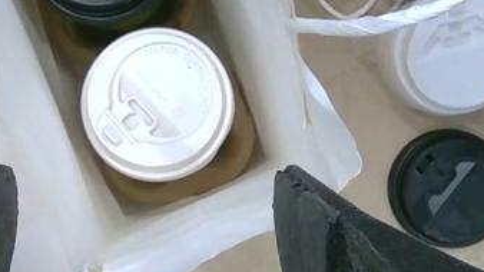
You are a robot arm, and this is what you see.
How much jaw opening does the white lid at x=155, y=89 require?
3.4 inches
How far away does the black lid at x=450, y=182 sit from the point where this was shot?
18.1 inches
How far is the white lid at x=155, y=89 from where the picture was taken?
14.2 inches
